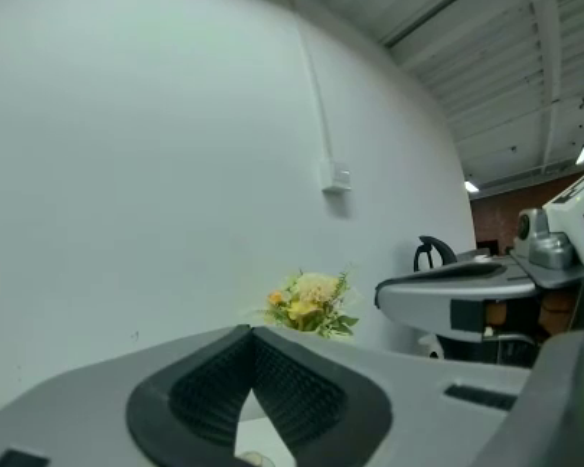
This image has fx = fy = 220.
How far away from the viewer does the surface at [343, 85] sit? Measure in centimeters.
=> About 78.6 centimeters from the camera.
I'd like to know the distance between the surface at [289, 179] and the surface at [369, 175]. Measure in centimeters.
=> 36.2 centimeters
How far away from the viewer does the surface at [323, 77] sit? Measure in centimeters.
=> Roughly 71.8 centimeters.
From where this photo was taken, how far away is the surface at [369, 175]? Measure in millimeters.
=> Roughly 755 millimeters.
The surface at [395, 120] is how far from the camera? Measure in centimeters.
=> I'd say 100.4 centimeters.
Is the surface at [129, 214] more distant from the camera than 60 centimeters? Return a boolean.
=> False
